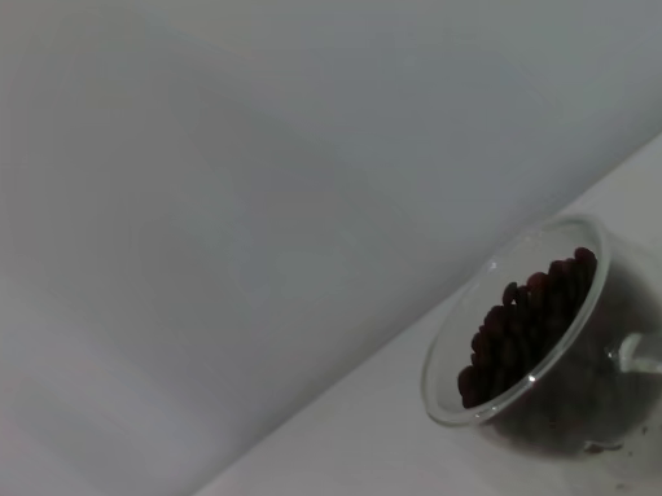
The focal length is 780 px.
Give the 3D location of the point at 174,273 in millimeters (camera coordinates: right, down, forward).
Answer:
(-113, 19, 567)

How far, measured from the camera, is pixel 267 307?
57.6 cm

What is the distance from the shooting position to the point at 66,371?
0.64 m

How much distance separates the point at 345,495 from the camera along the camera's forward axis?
1.557ft

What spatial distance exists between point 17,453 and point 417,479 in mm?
450

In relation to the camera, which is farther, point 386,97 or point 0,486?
point 0,486

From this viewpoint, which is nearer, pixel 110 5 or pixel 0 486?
pixel 110 5

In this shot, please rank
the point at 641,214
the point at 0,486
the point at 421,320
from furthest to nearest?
the point at 0,486 → the point at 421,320 → the point at 641,214

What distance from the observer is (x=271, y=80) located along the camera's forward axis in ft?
1.53

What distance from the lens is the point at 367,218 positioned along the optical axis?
51.6 centimetres

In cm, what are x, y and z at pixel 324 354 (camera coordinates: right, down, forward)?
(-0.5, 8.1, 59.8)

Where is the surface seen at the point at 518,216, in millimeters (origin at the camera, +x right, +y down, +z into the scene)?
(120, -20, 500)

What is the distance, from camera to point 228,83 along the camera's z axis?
472mm

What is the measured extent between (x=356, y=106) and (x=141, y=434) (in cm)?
37.0

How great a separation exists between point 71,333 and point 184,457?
158 millimetres

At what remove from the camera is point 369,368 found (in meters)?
0.57

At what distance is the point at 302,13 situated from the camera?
1.451 feet

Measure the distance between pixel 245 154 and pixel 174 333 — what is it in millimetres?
175

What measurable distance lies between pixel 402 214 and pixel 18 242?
0.28 m

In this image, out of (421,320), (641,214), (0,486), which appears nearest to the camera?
(641,214)

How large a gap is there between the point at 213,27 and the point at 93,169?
133 millimetres

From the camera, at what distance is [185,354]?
0.62 m

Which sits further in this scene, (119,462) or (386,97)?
(119,462)
